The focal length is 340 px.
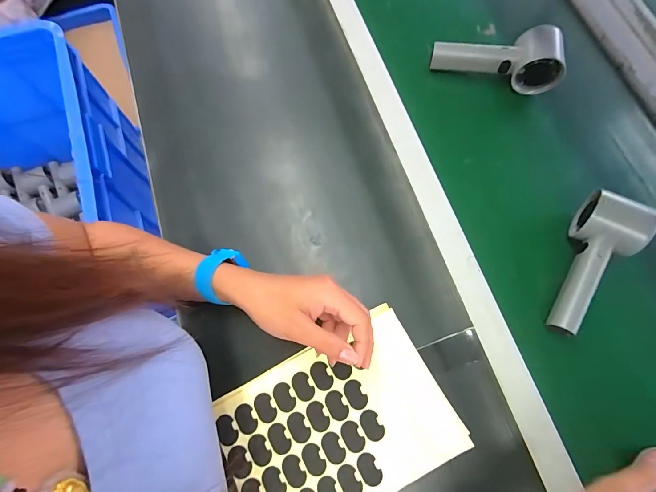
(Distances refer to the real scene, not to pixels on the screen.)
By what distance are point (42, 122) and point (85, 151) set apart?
0.336 m

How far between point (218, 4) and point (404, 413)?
61.6cm

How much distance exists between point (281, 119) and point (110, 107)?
1.597 feet

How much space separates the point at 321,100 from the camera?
441 mm

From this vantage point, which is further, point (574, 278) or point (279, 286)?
point (574, 278)

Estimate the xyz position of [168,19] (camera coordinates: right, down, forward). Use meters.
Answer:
(-0.239, -0.339, 0.509)

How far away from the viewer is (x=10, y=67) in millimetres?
632

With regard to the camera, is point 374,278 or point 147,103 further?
point 147,103

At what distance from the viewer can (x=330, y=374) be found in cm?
35.3

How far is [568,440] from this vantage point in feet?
1.202

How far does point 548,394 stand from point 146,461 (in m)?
0.423

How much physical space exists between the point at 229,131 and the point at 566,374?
517mm

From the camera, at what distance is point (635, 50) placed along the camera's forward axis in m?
0.448

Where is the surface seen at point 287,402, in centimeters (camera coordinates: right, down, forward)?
(-4.2, 16.2, 34.9)

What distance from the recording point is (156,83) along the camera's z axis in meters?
0.456

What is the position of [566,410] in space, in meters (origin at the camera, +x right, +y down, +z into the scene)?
(0.272, 0.187, 0.383)

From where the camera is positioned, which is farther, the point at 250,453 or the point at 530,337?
the point at 530,337

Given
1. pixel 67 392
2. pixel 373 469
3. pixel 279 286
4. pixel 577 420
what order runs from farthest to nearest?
pixel 577 420
pixel 373 469
pixel 279 286
pixel 67 392

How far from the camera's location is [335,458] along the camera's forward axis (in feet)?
1.088

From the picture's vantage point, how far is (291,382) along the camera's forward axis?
0.355 metres

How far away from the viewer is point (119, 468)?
0.183m

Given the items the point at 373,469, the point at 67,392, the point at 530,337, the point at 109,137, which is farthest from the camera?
the point at 109,137
